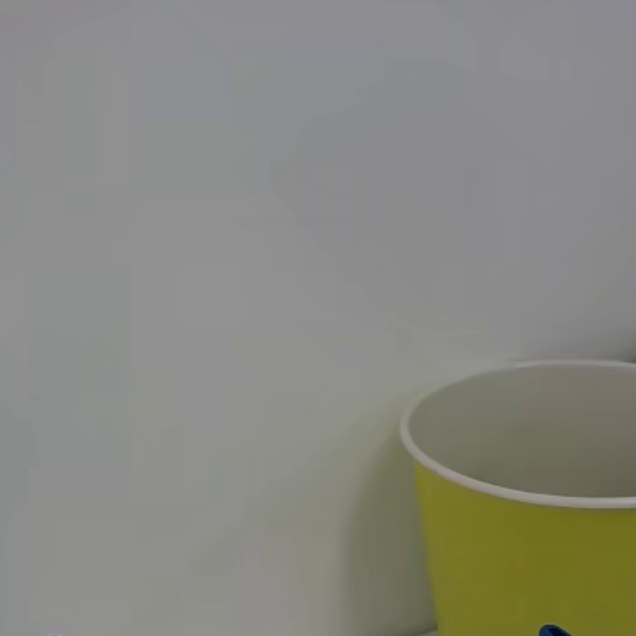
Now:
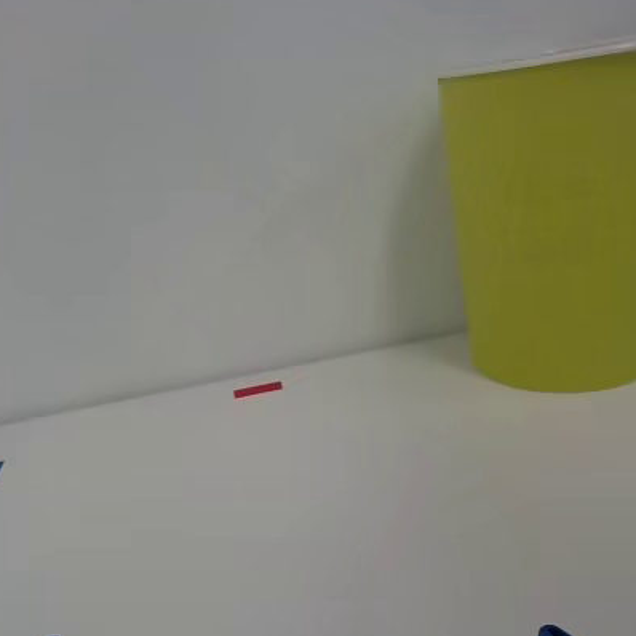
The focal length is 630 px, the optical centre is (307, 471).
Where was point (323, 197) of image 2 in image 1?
[264, 528]
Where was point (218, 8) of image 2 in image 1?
[131, 354]
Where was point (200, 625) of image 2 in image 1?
out of view
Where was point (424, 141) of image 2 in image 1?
[377, 460]
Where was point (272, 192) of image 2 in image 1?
[203, 531]
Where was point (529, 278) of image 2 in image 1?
out of view
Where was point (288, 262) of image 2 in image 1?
[224, 597]
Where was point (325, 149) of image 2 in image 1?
[265, 481]
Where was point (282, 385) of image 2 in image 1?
out of view
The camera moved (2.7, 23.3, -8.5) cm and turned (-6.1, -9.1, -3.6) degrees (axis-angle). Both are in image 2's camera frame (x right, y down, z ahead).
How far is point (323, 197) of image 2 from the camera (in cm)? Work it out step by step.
Match in image 1: (264, 528)
Lens distortion: small
Without the rotation = (264, 528) rotated by (6.1, 9.1, 3.6) degrees = (363, 461)
Disparity in y = 461 - 197 = 264 px
Pixels from centre = 461 - 471 = -10 px
Depth = (focal length * move down - pixels from centre * move ahead) / disparity = (630 * 23.3 - (-10) * (-8.5)) / 264 = (14679 - 85) / 264 = 14594 / 264 = 55.3 cm
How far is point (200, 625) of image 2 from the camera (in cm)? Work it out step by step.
Match in image 1: out of view, so can't triangulate
Depth by eye: about 34.1 cm
